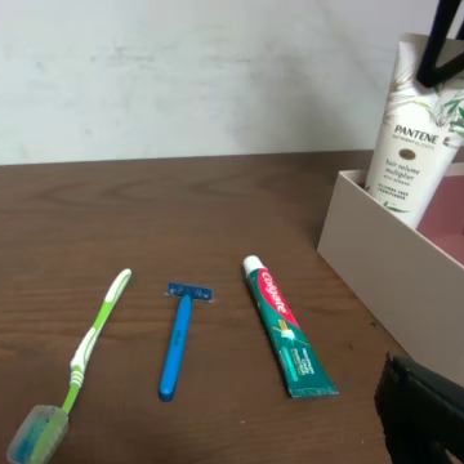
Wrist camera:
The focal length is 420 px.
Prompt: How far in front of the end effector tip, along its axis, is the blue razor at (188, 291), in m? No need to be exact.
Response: 0.23 m more.

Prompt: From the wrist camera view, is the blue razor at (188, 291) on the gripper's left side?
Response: Nope.

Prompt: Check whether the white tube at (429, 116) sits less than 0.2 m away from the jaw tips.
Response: Nope.

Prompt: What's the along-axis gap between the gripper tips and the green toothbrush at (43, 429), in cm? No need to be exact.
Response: 10 cm or so.

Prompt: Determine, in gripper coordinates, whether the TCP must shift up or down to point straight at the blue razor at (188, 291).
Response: You'd move down.

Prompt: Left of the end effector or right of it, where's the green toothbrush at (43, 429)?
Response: Left for the green toothbrush at (43, 429).

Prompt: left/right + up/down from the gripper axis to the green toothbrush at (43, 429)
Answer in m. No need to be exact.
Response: It's 0.08 m left and 0.14 m down.

